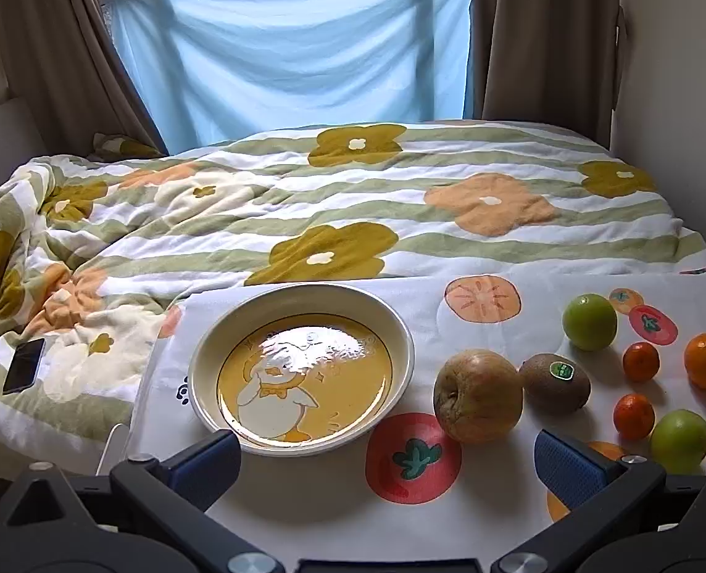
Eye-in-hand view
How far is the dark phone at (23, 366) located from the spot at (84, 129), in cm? 120.0 cm.
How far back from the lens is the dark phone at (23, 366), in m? 0.715 m.
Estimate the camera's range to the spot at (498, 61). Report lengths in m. 1.357 m.
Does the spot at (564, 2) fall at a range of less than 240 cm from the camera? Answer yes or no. Yes.
